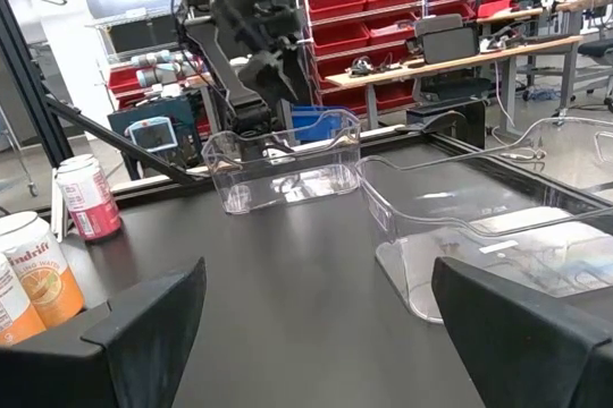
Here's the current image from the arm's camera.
Sideways move to line up with the orange can at <16, 234>, please. [centimetres] Roughly is fine.
27 cm to the left, roughly.
From the camera, how far is the orange can at <16, 234>, in centimetres? Roughly is fine.
Depth: 36 cm.
